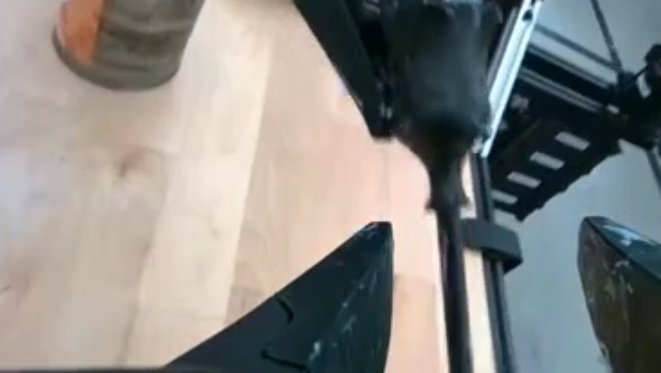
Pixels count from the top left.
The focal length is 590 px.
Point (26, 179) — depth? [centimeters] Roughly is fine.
Roughly 34 centimeters.

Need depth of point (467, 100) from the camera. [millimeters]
Roughly 125 millimeters.

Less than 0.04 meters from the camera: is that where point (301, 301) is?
No.

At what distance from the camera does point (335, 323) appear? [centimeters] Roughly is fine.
Roughly 7 centimeters.

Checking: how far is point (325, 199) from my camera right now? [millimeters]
Roughly 414 millimeters.

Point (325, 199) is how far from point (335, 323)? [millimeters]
Roughly 344 millimeters.

